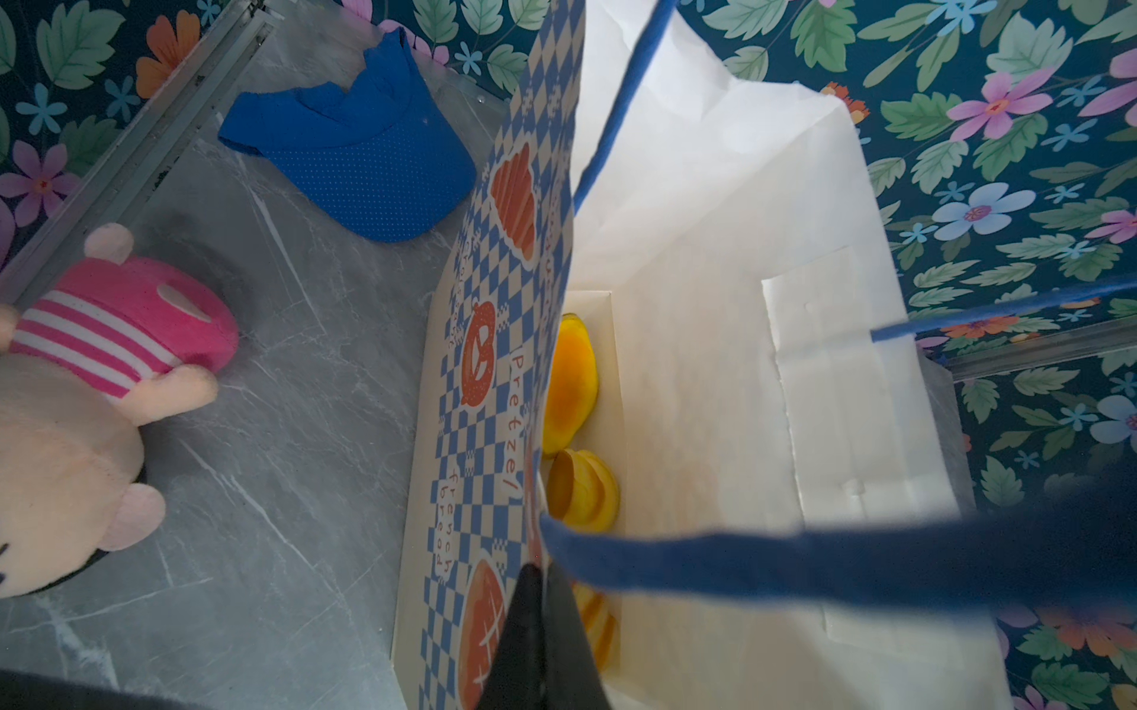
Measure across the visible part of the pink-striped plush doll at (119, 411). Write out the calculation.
Real size ≈ 17.6 cm
Edges: (119, 225), (119, 549)
Apparent size = 549 - 225 = 324 px
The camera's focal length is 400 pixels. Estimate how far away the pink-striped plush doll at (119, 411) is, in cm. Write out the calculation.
Distance = focal length × real size / apparent size = 400 × 17.6 / 324 = 21.7 cm
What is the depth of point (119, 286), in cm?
22.8
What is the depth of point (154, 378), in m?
0.23
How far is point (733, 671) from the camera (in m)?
0.19
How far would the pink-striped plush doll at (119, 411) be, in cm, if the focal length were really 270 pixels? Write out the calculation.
Distance = focal length × real size / apparent size = 270 × 17.6 / 324 = 14.7 cm
